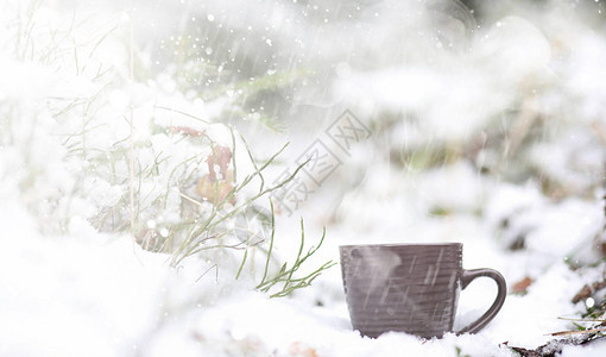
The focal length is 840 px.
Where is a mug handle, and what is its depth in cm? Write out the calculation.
Pixel: (494, 305)
Edges: (479, 330), (487, 269)
Size in pixels = sqrt((487 - 479)**2 + (330 - 269)**2) = 62 px
Physical size ~ 4.8 cm
Depth = focal length * physical size / size in pixels = 840 * 4.8 / 62 = 65.0 cm
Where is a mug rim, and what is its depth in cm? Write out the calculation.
Pixel: (401, 244)
Edges: (339, 245), (462, 244)
Size in pixels = sqrt((462 - 339)**2 + (245 - 244)**2) = 123 px
Physical size ~ 9.3 cm
Depth = focal length * physical size / size in pixels = 840 * 9.3 / 123 = 63.5 cm
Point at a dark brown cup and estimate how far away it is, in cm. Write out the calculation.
Pixel: (410, 288)
Edges: (343, 282), (504, 295)
Size in pixels = sqrt((504 - 343)**2 + (295 - 282)**2) = 162 px
Physical size ~ 12.1 cm
Depth = focal length * physical size / size in pixels = 840 * 12.1 / 162 = 62.7 cm
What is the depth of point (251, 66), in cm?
85.1
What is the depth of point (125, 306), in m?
0.520
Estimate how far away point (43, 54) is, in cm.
63.2
